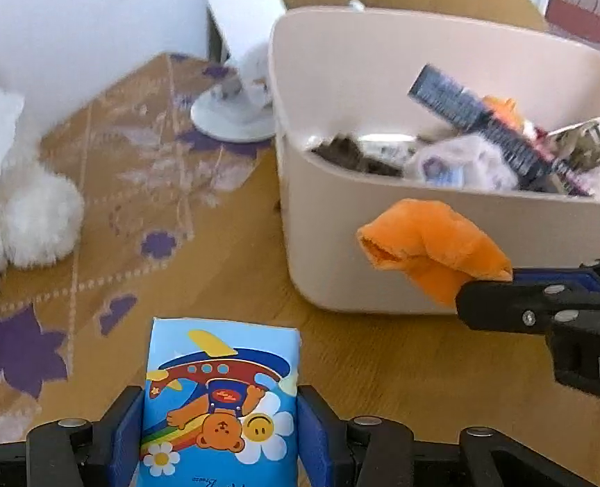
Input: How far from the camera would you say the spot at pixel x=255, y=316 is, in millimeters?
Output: It's 310 mm away.
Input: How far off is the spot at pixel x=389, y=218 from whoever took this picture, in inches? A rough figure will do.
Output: About 8 in.
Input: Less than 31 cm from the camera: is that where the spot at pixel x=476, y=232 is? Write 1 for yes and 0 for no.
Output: 1
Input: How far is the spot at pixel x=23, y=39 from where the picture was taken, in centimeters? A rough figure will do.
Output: About 36 cm from the camera.
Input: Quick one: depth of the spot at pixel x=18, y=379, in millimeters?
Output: It's about 263 mm away.
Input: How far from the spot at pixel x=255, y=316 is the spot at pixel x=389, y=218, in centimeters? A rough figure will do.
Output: Close to 14 cm.
